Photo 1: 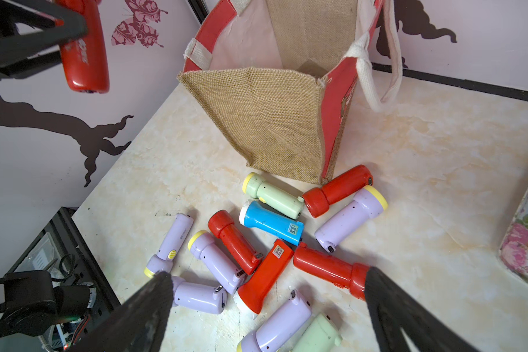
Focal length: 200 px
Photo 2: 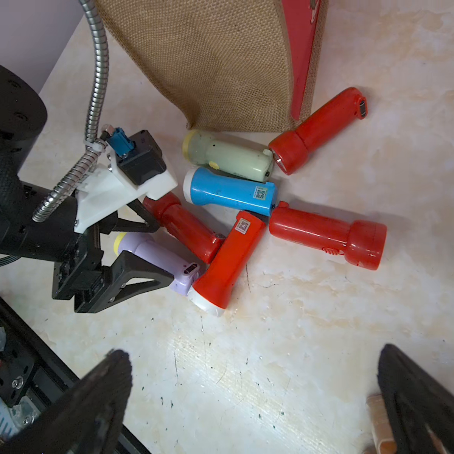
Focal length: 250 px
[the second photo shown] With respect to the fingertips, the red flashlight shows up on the right side of the frame.
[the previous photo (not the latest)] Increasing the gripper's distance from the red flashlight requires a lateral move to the left.
